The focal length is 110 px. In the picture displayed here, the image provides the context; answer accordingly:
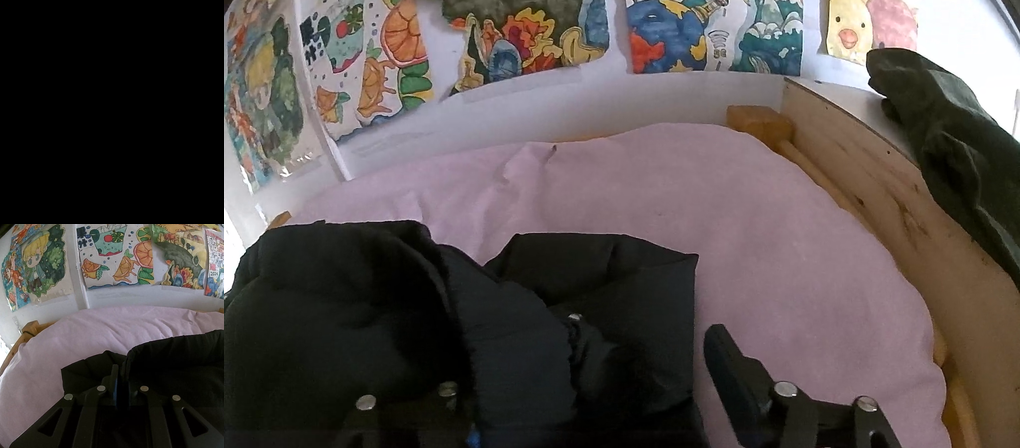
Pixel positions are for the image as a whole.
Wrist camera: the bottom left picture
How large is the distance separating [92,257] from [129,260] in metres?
0.137

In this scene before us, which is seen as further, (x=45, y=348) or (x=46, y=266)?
(x=46, y=266)

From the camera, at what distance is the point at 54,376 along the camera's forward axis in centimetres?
19.5

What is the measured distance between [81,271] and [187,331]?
1.470 ft

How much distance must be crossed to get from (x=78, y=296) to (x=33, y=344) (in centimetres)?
27.0

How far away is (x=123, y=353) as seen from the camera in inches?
9.42

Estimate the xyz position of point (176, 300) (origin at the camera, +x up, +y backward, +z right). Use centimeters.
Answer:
(16.3, -38.4, 27.9)

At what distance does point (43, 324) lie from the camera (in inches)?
17.83

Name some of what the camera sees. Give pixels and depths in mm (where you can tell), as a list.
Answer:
- white wall [129,298]: 412 mm
- black padded jacket [181,370]
- lilac bed sheet [86,341]: 258 mm

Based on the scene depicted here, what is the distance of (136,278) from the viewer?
1.155 feet

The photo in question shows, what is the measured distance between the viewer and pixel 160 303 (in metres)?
0.409

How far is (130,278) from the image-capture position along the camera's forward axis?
0.357 m

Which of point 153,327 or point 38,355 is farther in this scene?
point 153,327

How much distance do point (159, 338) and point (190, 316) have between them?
0.200m

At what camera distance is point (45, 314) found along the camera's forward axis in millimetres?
491

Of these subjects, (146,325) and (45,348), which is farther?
(146,325)

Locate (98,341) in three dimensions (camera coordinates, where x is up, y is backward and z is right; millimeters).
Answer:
(-14, -256, -33)

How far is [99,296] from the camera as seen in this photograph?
1.368 ft
